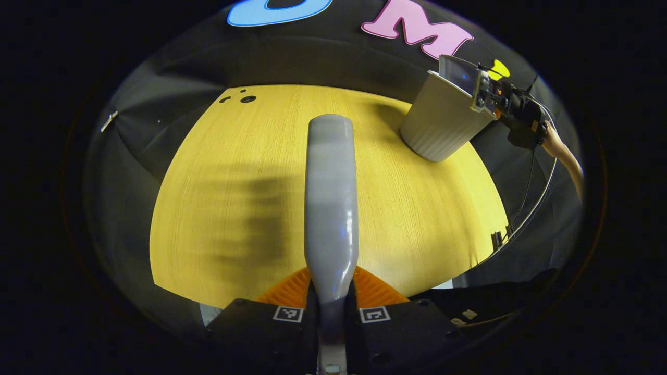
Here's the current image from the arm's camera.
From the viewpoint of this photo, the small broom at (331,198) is 99 millimetres away.
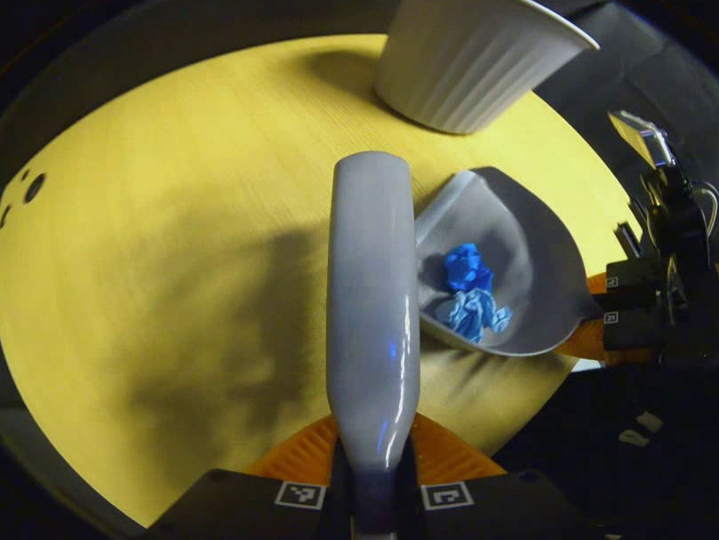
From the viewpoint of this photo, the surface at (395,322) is 97 millimetres away.
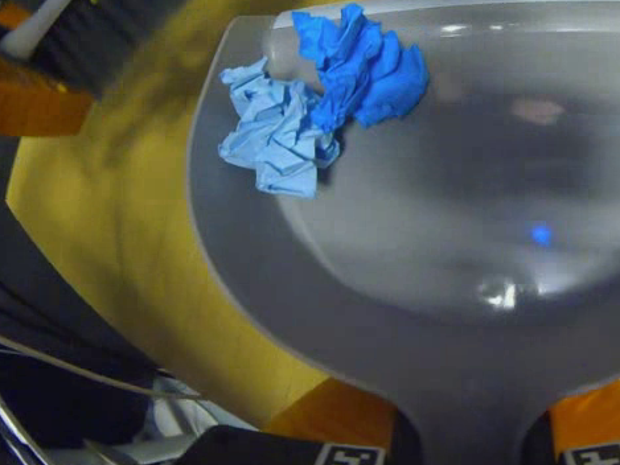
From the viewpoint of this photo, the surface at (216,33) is 247 millimetres away.
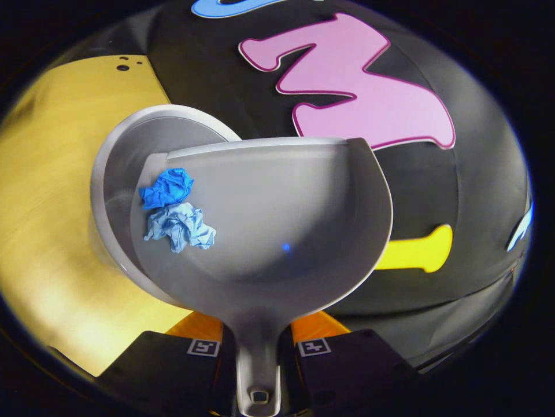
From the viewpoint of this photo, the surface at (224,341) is 65 millimetres away.
